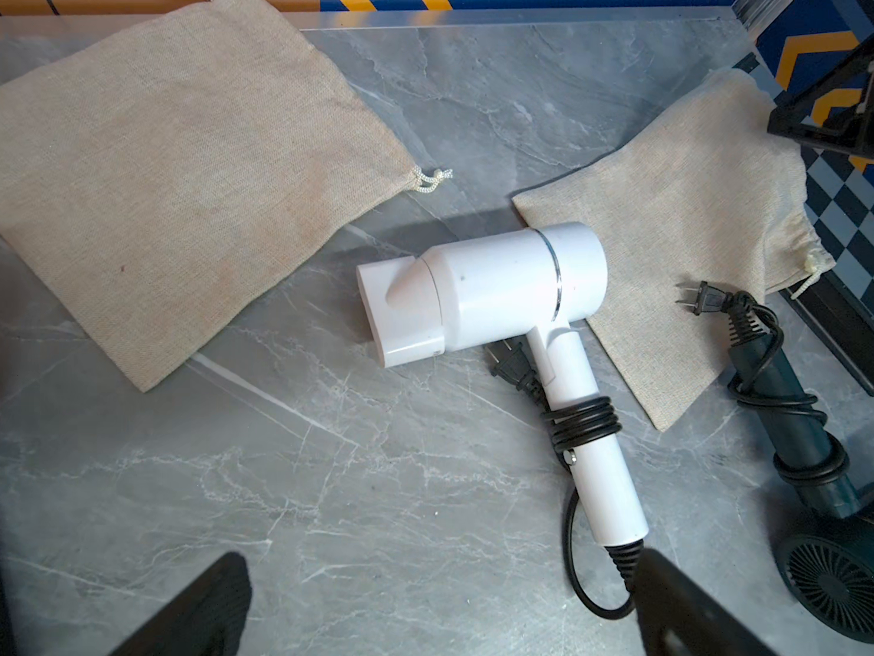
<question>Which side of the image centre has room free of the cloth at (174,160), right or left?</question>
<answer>Right.</answer>
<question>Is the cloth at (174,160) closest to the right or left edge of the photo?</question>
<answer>Left.</answer>
